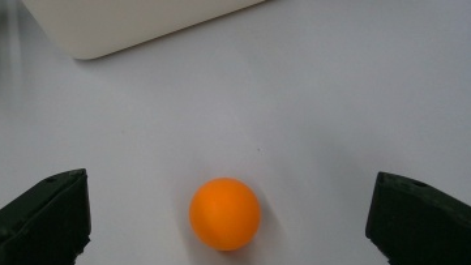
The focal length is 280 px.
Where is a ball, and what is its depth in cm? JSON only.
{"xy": [223, 213], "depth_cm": 14.6}
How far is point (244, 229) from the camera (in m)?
0.147
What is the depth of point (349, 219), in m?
0.168
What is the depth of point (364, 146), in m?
0.190
